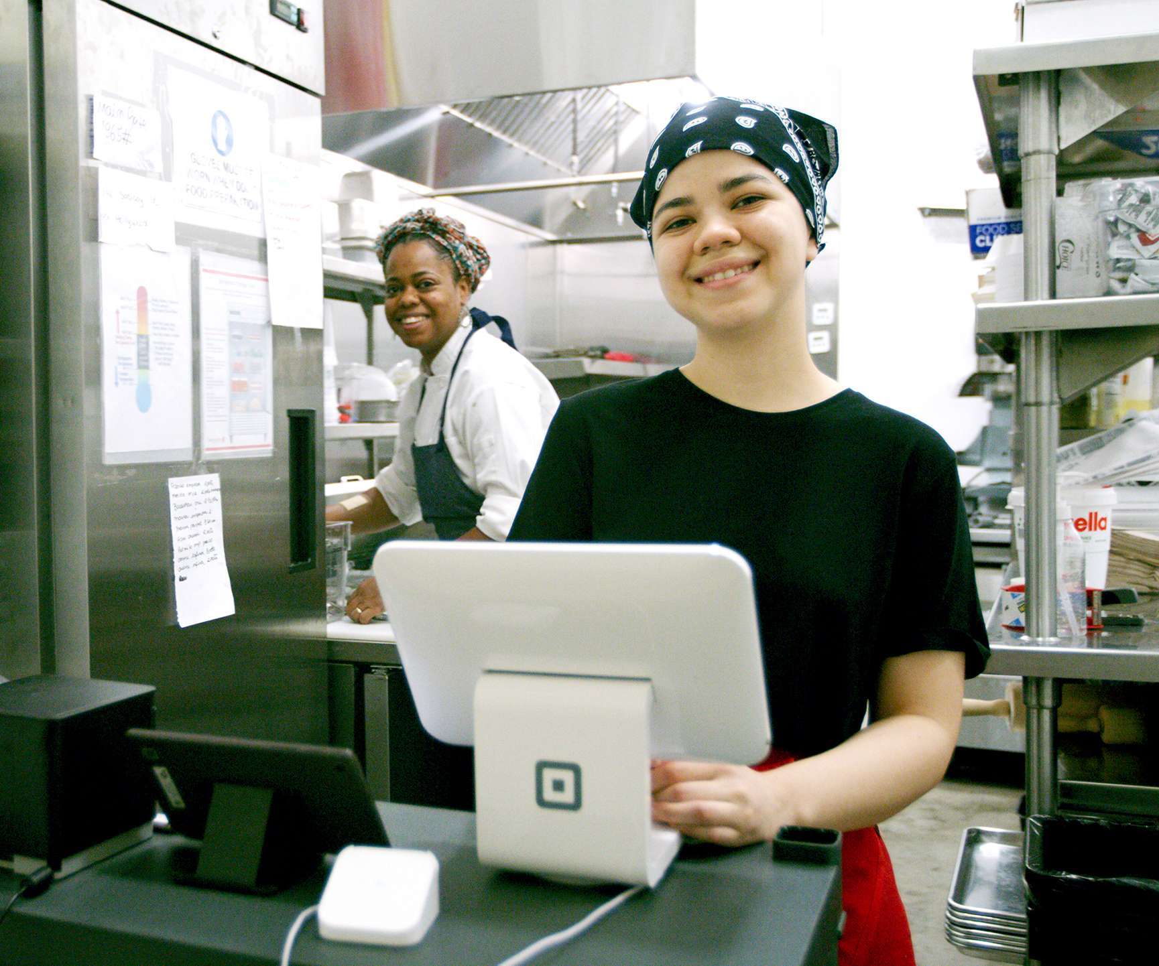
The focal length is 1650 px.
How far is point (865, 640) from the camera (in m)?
1.680
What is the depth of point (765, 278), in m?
1.688
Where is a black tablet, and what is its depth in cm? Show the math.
Location: (259, 804)
Edges: (143, 762), (386, 837)
Span in the image = sqrt((386 - 143)^2 + (837 - 762)^2) = 254 px
Physical span: about 21.9 cm
Distance = focal length * physical span / span in the image = 1650 * 21.9 / 254 = 142.3 cm
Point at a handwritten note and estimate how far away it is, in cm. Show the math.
Location: (292, 240)
Edges: (287, 159), (301, 325)
Span in the image = sqrt((301 - 287)^2 + (325 - 159)^2) = 167 px
Physical span: about 23.9 cm
Distance = focal length * physical span / span in the image = 1650 * 23.9 / 167 = 236.1 cm
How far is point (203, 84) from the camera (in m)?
2.152
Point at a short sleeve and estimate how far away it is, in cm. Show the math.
Location: (934, 567)
Edges: (928, 439), (936, 650)
Span in the image = sqrt((936 - 928)^2 + (650 - 439)^2) = 211 px
Physical span: about 21.6 cm
Distance = focal length * physical span / span in the image = 1650 * 21.6 / 211 = 168.9 cm
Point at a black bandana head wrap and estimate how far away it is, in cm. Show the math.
Location: (752, 139)
Edges: (648, 151), (836, 153)
Span in the image = sqrt((836 - 648)^2 + (153 - 151)^2) = 188 px
Physical span: about 19.5 cm
Distance = focal length * physical span / span in the image = 1650 * 19.5 / 188 = 171.1 cm
